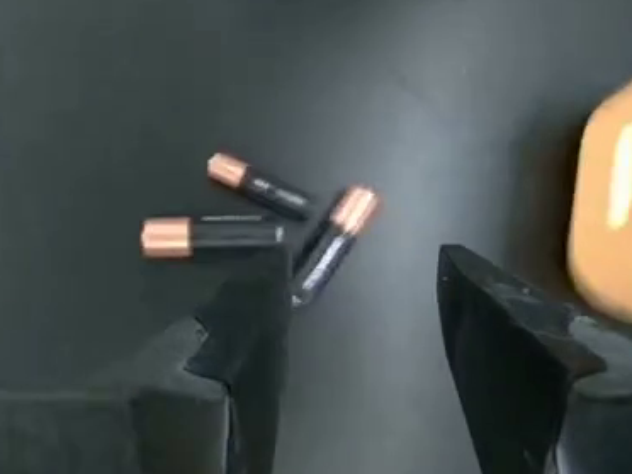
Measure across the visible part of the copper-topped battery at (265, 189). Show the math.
True size: about 4.3 cm
Endpoints: (210, 161), (310, 212)
Size in pixels = sqrt((310 - 210)^2 + (212 - 161)^2) = 112 px
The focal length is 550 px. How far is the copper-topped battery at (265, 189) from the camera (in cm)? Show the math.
Depth = focal length * true size / size in pixels = 550 * 4.3 / 112 = 21.1 cm
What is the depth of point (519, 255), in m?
0.22
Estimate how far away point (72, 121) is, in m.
0.21
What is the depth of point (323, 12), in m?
0.22
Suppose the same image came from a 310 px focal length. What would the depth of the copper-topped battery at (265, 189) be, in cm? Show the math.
Depth = focal length * true size / size in pixels = 310 * 4.3 / 112 = 11.9 cm
